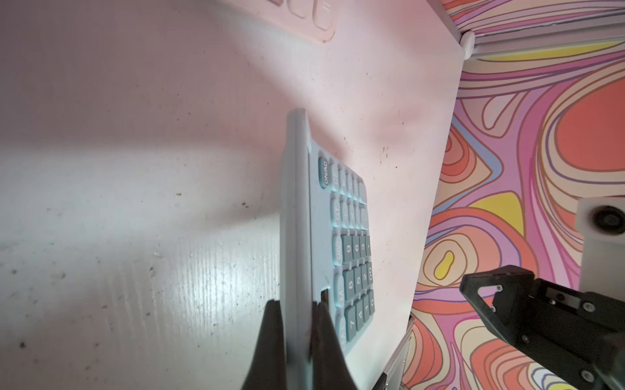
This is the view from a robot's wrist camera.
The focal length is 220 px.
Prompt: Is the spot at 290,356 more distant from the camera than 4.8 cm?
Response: yes

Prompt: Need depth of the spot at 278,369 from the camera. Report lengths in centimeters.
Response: 6 cm

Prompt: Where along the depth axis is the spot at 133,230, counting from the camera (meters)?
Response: 0.11 m

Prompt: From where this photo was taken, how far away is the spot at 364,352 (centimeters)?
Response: 42 cm

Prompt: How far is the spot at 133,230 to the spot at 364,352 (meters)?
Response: 0.45 m

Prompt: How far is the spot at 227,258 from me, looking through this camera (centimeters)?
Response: 15 cm

